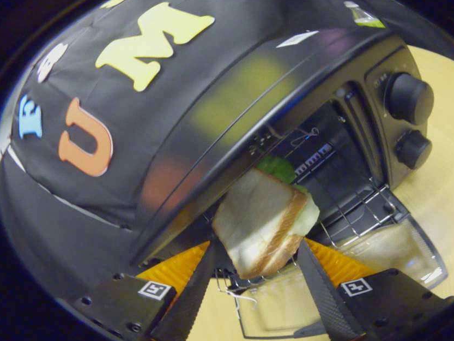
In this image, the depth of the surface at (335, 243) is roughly 15.8 centimeters.
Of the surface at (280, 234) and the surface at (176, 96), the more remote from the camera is the surface at (176, 96).
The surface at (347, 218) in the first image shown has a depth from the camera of 15.7 centimeters.
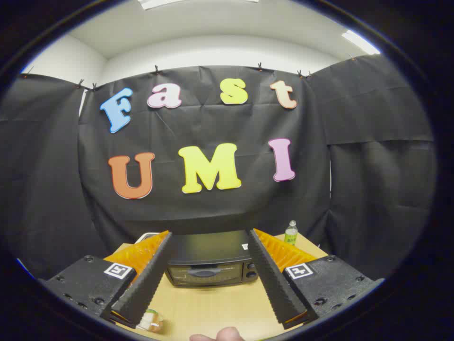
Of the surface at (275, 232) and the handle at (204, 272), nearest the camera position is the handle at (204, 272).
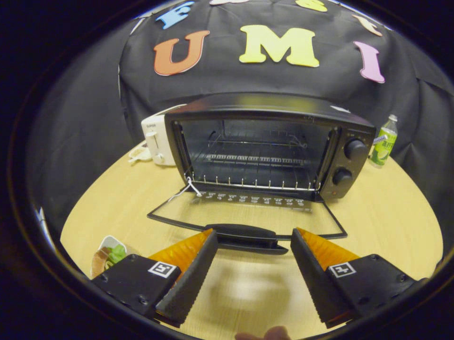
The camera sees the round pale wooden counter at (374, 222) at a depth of 17.8 centimeters.
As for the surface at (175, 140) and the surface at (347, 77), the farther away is the surface at (347, 77).
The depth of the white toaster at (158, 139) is 38.1 centimeters.
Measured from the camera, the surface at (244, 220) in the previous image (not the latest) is 92.2 centimeters away.
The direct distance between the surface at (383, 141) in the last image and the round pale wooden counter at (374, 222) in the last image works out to 30.3 centimeters.
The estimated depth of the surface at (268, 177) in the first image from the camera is 16.7 centimeters.
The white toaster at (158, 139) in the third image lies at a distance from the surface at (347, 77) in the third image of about 84.8 centimeters.
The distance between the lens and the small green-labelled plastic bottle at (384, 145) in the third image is 26.7 centimeters.
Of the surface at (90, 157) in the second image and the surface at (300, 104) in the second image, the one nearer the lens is the surface at (90, 157) in the second image.
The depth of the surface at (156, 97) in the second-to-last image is 86.1 centimeters.
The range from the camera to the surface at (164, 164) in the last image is 43.8 centimeters.
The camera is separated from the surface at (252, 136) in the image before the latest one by 98.7 centimeters.
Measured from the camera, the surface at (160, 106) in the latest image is 66.6 centimeters away.
